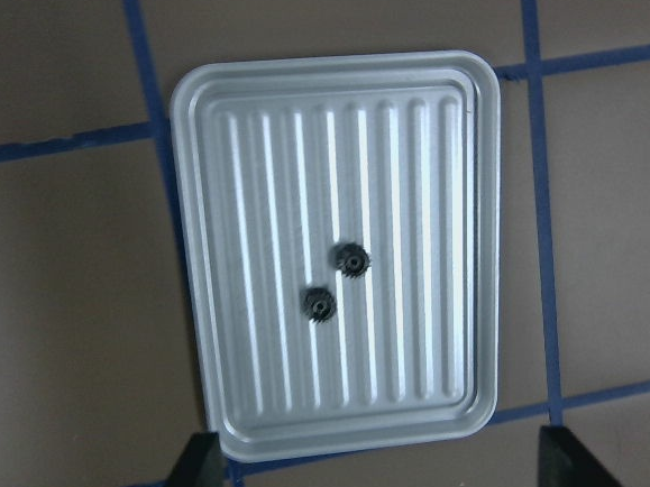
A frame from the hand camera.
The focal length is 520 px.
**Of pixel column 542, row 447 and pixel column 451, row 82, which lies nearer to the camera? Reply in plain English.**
Pretty sure it's pixel column 542, row 447.

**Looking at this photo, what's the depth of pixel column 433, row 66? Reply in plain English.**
Close to 32.3 cm.

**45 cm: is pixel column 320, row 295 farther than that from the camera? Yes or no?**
No.

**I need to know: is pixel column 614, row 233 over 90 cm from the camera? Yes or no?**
No.

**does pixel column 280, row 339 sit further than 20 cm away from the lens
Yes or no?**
Yes.

